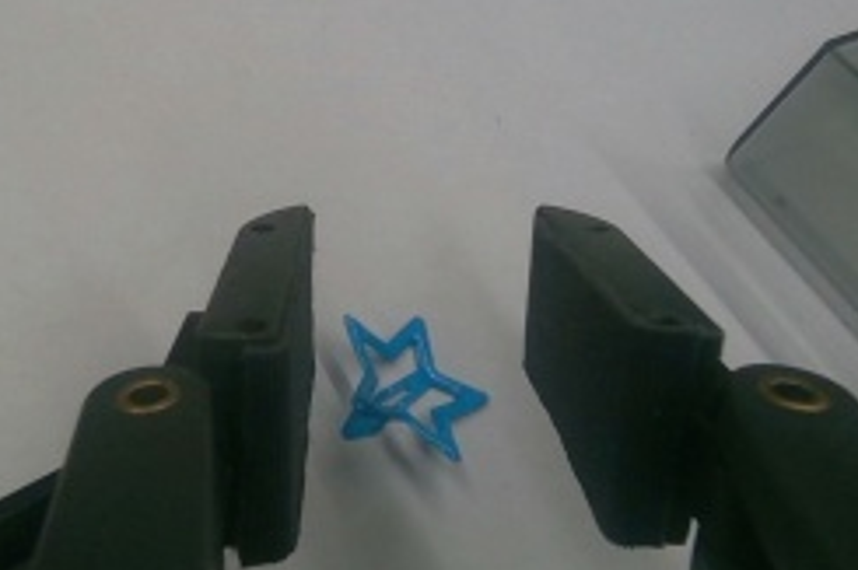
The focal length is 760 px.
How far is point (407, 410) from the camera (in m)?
0.135
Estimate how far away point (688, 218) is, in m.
0.180
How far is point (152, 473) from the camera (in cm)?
5.8
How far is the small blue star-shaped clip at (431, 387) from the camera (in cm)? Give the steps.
True span ≈ 2.2 cm
Edges: (360, 385), (479, 389)
Span in pixels = √((479 − 360)² + (389 − 385)²) = 119 px
Depth = focal length × true span / span in pixels = 760 × 2.2 / 119 = 14.1 cm
